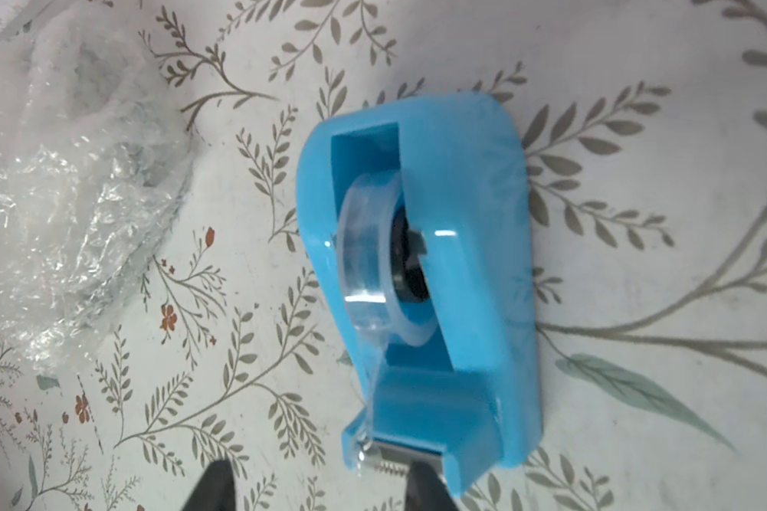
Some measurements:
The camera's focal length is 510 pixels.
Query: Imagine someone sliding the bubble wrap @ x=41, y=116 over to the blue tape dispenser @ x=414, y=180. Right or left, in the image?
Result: right
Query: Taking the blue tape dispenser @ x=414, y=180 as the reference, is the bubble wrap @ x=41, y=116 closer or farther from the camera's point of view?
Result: farther
